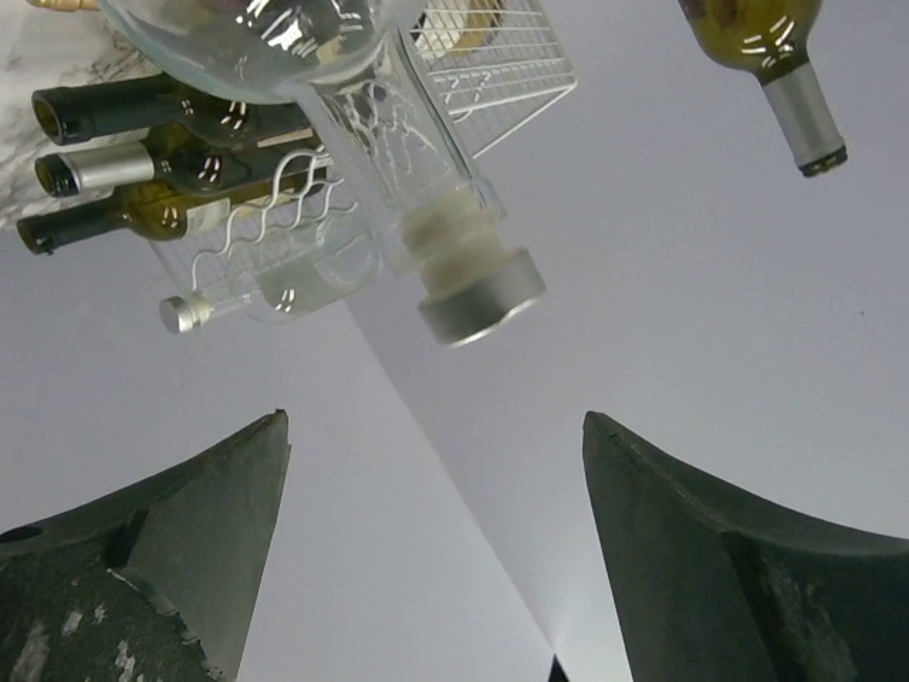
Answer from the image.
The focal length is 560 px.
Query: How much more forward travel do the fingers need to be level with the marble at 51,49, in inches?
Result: About 10 in.
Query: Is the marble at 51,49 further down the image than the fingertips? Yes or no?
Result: No.
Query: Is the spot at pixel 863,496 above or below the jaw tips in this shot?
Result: The spot at pixel 863,496 appears below the jaw tips in the shot.
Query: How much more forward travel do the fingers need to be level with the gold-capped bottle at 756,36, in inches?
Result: About 11 in.
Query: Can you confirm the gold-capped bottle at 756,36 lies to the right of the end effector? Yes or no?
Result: yes
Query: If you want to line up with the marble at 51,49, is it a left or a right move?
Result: The marble at 51,49? left.
